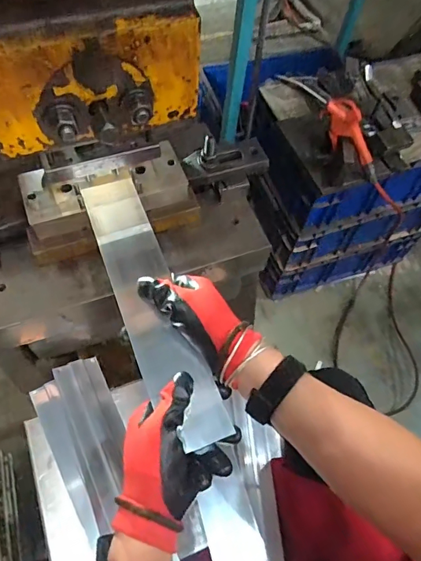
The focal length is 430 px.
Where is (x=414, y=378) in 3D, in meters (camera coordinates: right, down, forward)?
(0.568, 0.272, 1.204)

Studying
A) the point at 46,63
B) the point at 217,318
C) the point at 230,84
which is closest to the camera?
the point at 46,63

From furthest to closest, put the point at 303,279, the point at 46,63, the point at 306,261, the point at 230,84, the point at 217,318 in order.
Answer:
the point at 303,279
the point at 306,261
the point at 230,84
the point at 217,318
the point at 46,63

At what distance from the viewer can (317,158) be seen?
0.843 metres

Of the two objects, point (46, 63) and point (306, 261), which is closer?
point (46, 63)

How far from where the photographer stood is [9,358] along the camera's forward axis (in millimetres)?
689

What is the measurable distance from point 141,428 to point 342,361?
3.205 feet

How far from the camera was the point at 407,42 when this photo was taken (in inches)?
54.65

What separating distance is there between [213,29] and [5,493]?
1.754 meters

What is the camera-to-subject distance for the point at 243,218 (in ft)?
1.892

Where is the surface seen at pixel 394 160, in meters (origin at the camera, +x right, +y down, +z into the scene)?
(0.367, -0.239, 0.862)

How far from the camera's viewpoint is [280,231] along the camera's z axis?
1.084 metres

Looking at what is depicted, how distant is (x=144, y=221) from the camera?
50.1 centimetres

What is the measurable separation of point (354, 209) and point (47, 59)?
83.7 cm

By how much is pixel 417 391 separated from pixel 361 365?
0.561 feet

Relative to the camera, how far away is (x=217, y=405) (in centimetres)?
40.1

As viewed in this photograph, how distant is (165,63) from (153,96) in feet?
0.091

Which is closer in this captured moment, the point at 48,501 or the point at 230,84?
the point at 48,501

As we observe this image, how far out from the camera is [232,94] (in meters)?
0.947

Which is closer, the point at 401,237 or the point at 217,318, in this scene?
the point at 217,318

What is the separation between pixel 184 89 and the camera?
358mm

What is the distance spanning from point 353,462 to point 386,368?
94.9 centimetres

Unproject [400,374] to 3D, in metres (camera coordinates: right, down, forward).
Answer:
(0.529, 0.261, 1.206)
